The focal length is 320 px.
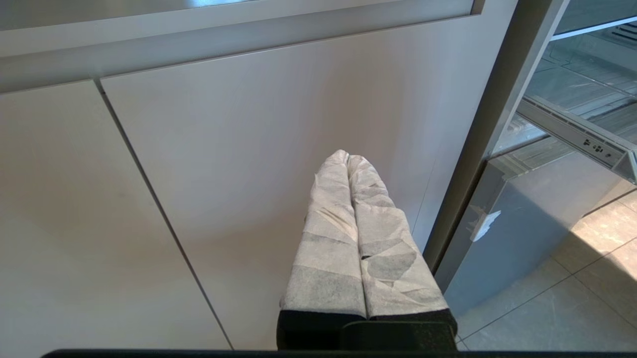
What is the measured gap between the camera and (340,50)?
14.51 inches

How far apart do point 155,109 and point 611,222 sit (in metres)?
1.982

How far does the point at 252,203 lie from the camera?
458mm

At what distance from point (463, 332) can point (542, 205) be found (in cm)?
61.5

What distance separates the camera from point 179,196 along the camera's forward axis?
0.392m

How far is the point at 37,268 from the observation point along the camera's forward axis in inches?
14.43

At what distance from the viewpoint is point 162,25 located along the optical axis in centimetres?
27.6

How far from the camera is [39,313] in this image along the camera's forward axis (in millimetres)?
409

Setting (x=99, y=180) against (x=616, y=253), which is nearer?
(x=99, y=180)

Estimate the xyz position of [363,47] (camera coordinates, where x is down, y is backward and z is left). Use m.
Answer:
(-0.158, -0.380, -0.053)

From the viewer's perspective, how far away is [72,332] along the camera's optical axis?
0.460 m

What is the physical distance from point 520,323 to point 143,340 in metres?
1.255

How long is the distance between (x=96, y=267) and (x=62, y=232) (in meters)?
0.074

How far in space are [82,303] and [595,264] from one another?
1.773 metres

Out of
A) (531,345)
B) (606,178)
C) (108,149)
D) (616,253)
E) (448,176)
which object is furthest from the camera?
(616,253)

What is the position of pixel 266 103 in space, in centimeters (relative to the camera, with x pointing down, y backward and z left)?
(-9.0, -36.8, 5.8)

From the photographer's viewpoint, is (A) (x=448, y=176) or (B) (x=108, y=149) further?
(A) (x=448, y=176)

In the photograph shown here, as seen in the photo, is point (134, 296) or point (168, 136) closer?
point (168, 136)

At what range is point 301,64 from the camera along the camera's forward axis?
1.175 ft

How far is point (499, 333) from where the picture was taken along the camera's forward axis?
1.167m

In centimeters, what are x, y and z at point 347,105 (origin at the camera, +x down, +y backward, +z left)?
(-10.1, -42.5, -3.8)

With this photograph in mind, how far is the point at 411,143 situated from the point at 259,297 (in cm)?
40.4

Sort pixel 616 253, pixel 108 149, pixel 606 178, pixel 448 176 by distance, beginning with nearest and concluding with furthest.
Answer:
pixel 108 149 < pixel 448 176 < pixel 606 178 < pixel 616 253
